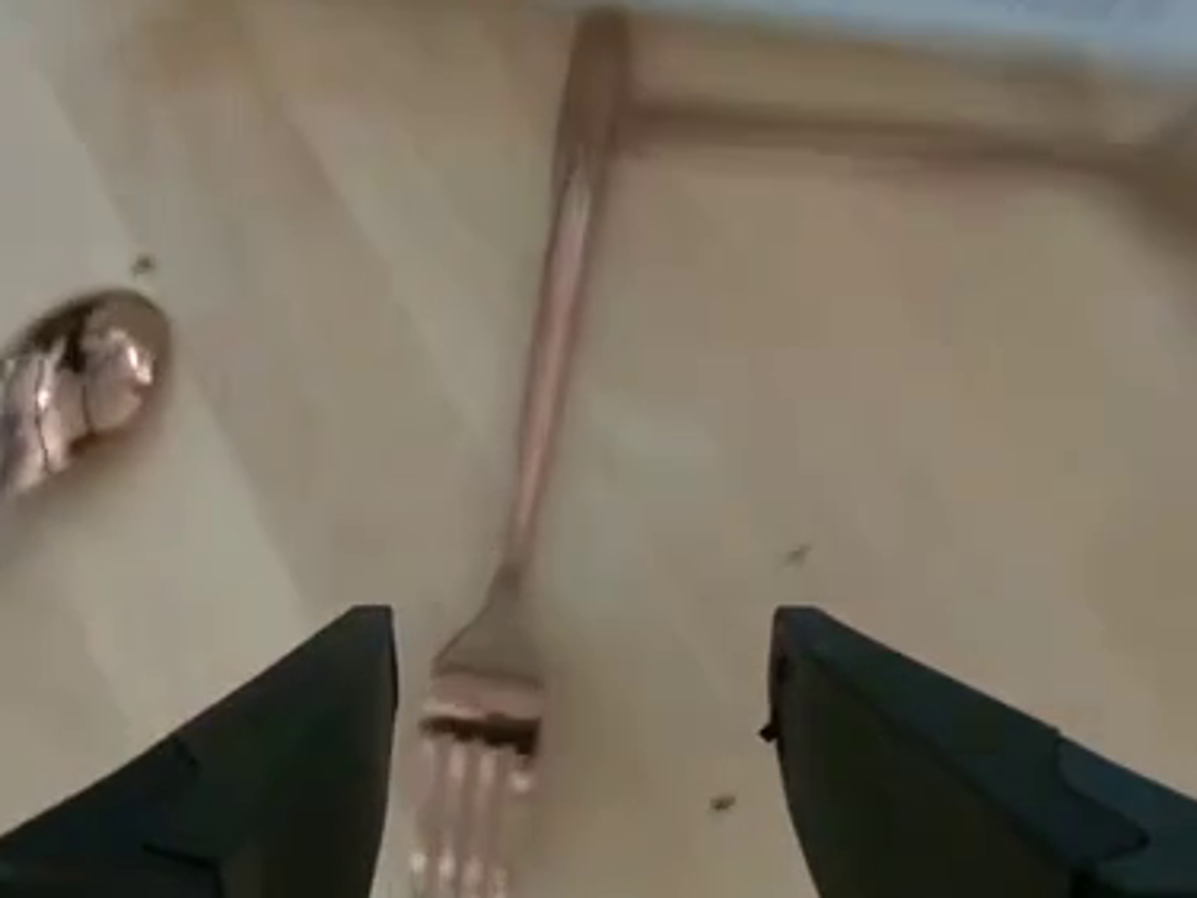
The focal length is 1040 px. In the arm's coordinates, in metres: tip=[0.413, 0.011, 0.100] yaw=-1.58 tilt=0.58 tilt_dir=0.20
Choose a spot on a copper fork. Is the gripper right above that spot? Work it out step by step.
Copper fork: at (526, 495)
Where the gripper would land: (625, 674)
Gap right in the image ≈ -0.019 m
Gap up in the image ≈ 0.038 m
Image right, in the arm's axes = (cos(yaw), sin(yaw)) = (cos(-1.58), sin(-1.58)) = (-0.009, -1.000)
Image up, in the arm's axes = (-sin(yaw), cos(yaw)) = (1.000, -0.009)
Move = gap right × image right + gap up × image up = -0.019 × (-0.009, -1.000) + 0.038 × (1.000, -0.009) = (0.038, 0.019) m
Target = tip + move = (0.413, 0.011) + (0.038, 0.019) = (0.451, 0.030) m
Length of the move = √(0.038² + 0.019²) = 0.042 m
Lined up (within 0.02 m)? 0.042 ≥ 0.02, so no
